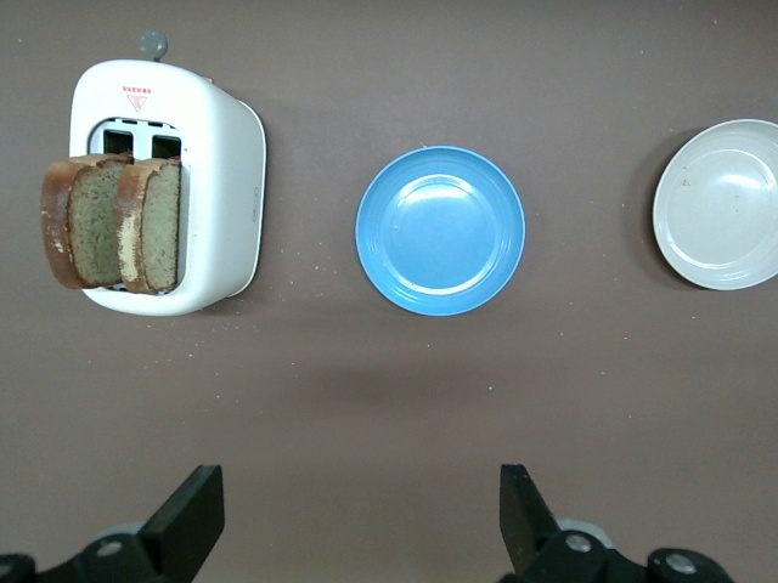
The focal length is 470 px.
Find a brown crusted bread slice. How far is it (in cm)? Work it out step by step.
Location: (79, 185)
Edges: (86, 156), (86, 287)
Apparent size = 287 - 156 = 131 px
True size: about 10.2 cm
Depth = focal length * true size / apparent size = 470 * 10.2 / 131 = 36.6 cm
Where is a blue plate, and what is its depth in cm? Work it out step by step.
Location: (441, 215)
Edges: (440, 146), (440, 315)
Apparent size = 315 - 146 = 169 px
True size: about 19.6 cm
Depth = focal length * true size / apparent size = 470 * 19.6 / 169 = 54.5 cm
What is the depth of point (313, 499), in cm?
63.7
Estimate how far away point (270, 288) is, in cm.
58.5
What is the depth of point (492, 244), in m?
0.57
